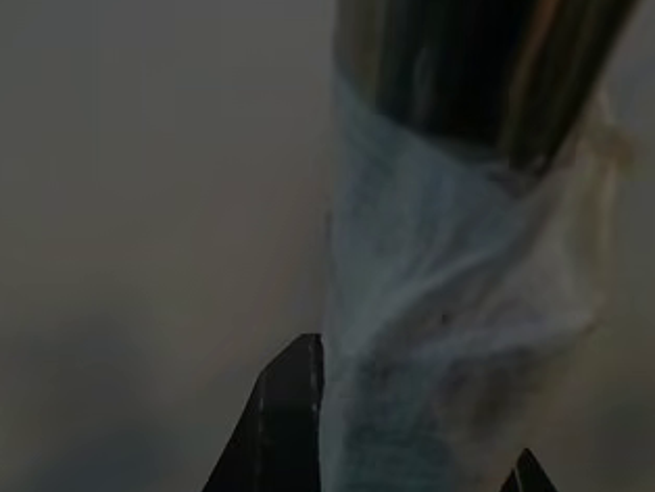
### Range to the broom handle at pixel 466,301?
approx. 5.6 centimetres

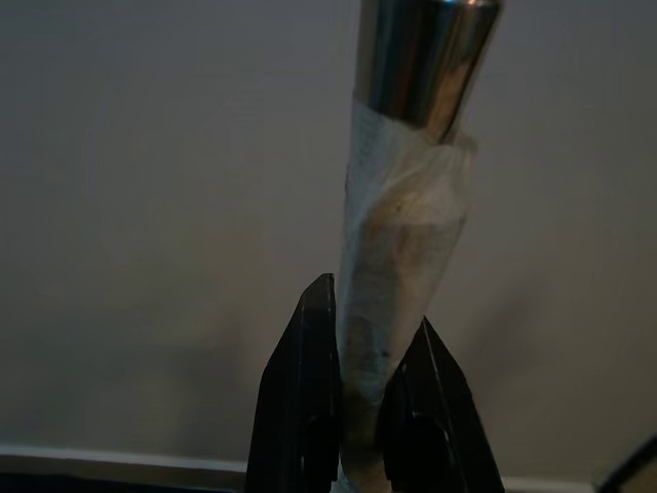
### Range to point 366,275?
approx. 6.0 centimetres

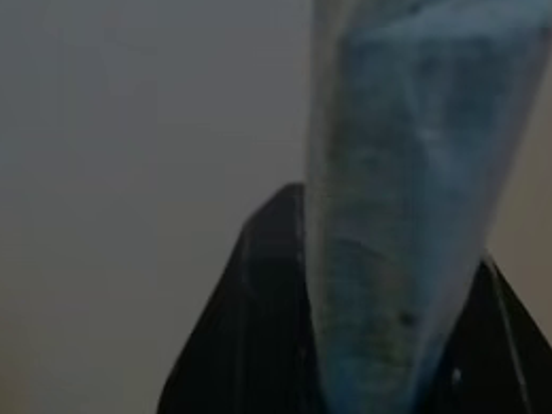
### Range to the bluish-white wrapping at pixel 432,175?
approx. 5.8 centimetres

